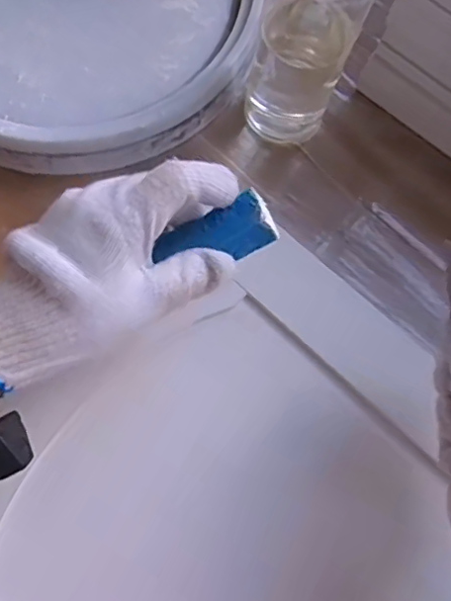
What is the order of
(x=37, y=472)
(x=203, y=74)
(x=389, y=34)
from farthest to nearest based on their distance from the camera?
(x=389, y=34) > (x=203, y=74) > (x=37, y=472)

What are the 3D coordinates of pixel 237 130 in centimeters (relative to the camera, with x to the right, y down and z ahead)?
(0.9, -12.9, 43.2)

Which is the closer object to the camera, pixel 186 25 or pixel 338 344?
pixel 338 344

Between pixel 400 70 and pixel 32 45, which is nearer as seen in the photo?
pixel 32 45

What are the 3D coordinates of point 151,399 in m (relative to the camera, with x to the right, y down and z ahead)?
(-0.047, 0.062, 0.363)

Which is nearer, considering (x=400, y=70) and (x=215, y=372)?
(x=215, y=372)

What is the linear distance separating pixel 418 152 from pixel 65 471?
331mm

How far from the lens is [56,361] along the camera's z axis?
0.27 metres

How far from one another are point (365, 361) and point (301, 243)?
0.09m

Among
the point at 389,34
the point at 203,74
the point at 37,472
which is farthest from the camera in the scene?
the point at 389,34

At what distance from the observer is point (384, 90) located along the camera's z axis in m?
0.56

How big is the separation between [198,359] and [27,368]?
128 mm

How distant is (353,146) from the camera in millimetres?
428

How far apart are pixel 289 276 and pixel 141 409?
5.11 inches

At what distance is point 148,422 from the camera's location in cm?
36.0

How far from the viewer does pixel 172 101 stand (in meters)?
0.39

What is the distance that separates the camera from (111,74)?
0.41 metres

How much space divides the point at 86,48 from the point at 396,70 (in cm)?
30.1

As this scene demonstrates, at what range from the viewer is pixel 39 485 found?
0.34 meters

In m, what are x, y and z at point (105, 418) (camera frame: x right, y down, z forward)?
(-0.075, 0.073, 0.356)

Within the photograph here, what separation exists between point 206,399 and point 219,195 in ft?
0.45

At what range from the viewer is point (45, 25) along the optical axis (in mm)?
411

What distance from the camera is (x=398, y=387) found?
359mm
